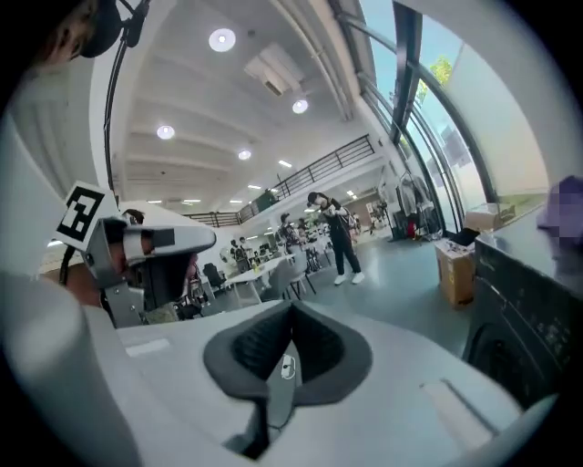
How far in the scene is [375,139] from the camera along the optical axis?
133.61 inches

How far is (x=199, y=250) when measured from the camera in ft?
0.475

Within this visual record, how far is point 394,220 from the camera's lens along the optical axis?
3.728 meters

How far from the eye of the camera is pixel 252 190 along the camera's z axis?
6.523m

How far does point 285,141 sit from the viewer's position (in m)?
5.104

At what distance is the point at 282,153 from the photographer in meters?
5.297

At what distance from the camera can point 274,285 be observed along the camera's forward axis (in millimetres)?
1557

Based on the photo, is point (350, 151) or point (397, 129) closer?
point (397, 129)

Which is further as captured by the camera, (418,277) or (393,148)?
(393,148)

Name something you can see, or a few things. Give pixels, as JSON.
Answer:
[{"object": "machine", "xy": [525, 318]}]

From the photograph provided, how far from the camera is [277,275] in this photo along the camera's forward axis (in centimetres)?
154.9

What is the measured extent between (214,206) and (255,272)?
669.0 cm

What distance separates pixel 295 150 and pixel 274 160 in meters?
1.019

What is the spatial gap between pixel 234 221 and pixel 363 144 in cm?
683.0

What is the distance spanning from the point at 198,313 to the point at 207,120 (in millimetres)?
5327

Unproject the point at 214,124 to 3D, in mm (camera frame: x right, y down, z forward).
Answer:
(-2624, -3690, 3535)

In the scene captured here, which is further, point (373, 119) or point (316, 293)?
point (373, 119)

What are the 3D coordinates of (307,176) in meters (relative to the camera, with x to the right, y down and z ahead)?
(0.593, -2.337, 5.305)
